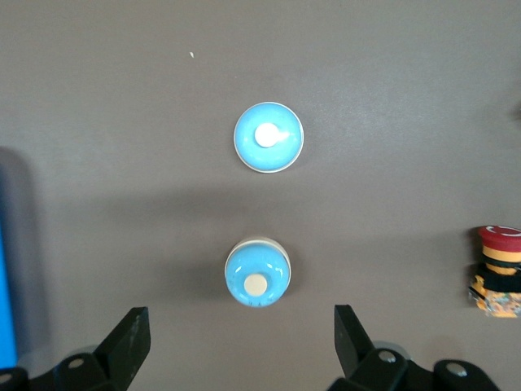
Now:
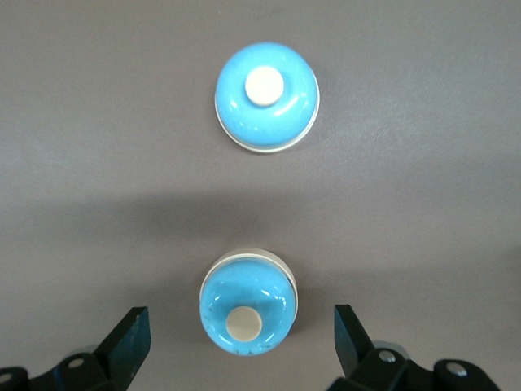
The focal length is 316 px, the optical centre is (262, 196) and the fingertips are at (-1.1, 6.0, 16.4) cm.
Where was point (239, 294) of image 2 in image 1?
[252, 266]
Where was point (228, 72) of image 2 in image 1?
[243, 123]
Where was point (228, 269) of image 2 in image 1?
[244, 250]
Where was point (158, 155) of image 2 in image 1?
[194, 172]
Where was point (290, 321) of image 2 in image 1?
[285, 283]
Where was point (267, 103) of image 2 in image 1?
[268, 146]
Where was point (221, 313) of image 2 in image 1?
[240, 278]
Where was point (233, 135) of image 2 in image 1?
[246, 162]
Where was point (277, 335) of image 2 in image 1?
[277, 292]
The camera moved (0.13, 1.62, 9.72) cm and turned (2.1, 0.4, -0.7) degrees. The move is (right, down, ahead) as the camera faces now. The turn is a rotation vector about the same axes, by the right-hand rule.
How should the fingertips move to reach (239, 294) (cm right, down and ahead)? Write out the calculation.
Match in image 1: (252, 266)
Lens distortion: small
With the camera's turn undone = (252, 266) rotated by (-2.1, -0.4, 0.7) degrees = (249, 278)
Shift in y = 278 - 294 = -16 px
Pixels from centre = 278 - 196 = 82 px
Depth = (focal length × move down - pixels from centre × move ahead) / shift = (316 × 1.62 - 82 × 9.72) / (-16) = (511.92 - 797.04) / (-16) = -285.12 / (-16) = 17.8 cm
Right of the camera = (x - centre x) × depth / focal length = (239 - 262) × 17.8 / 316 = -1.3 cm
Down from the camera = (y - centre y) × depth / focal length = (294 - 196) × 17.8 / 316 = 5.5 cm
From the fingertips = (right, down, depth) - fingertips = (-1.3, 5.5, 17.8) - (-1.1, 6.0, 16.4) = (-0.2, -0.5, 1.4) cm
Between the fingers? maybe
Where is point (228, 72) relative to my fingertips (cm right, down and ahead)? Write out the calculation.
Match in image 1: (243, 123)
Lens distortion: small
With the camera's turn undone = (243, 123) rotated by (-2.1, -0.4, 0.7) degrees = (242, 135)
Shift in y = 135 - 72 = 63 px
Pixels from centre = 135 - 196 = -61 px
Depth = (focal length × move down - pixels from centre × move ahead) / shift = (316 × 1.62 - (-61) × 9.72) / 63 = (511.92 - (-592.92)) / 63 = 1104.84 / 63 = 17.5 cm
Right of the camera = (x - centre x) × depth / focal length = (228 - 262) × 17.5 / 316 = -1.9 cm
Down from the camera = (y - centre y) × depth / focal length = (72 - 196) × 17.5 / 316 = -6.9 cm
From the fingertips = (right, down, depth) - fingertips = (-1.9, -6.9, 17.5) - (-1.1, 6.0, 16.4) = (-0.8, -12.9, 1.1) cm
Between the fingers? no
